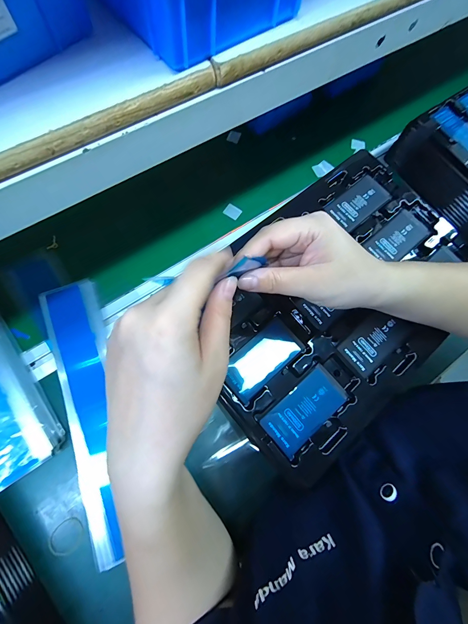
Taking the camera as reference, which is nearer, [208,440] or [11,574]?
[11,574]

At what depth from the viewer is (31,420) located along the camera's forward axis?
0.314m

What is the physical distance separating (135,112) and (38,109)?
6.8 cm

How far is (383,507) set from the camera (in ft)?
0.658

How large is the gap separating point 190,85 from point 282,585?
35.2 centimetres

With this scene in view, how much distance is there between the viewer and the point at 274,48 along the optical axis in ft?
0.725

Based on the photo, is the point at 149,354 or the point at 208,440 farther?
the point at 208,440

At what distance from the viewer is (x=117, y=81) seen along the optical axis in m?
0.212

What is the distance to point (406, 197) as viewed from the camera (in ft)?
1.125

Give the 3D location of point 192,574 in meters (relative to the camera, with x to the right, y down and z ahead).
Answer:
(-0.029, 0.183, 0.200)

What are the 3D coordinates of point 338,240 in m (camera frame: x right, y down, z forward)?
(0.078, -0.053, 0.213)

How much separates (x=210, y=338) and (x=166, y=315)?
1.39 inches

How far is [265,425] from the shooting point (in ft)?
0.890

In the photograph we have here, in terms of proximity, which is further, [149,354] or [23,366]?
[23,366]

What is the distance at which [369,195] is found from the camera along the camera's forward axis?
0.352 m

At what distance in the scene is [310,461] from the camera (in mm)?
259

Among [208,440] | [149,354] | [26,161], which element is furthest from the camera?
[208,440]

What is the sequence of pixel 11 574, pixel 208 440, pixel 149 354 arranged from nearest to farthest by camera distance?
pixel 149 354 → pixel 11 574 → pixel 208 440

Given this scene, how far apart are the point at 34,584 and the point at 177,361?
1.073 feet

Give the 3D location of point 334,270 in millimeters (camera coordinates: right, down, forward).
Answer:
(74, -30, 211)

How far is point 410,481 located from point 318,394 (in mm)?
98

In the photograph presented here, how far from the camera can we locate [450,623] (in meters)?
0.123

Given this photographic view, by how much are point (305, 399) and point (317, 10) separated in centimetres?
101.9
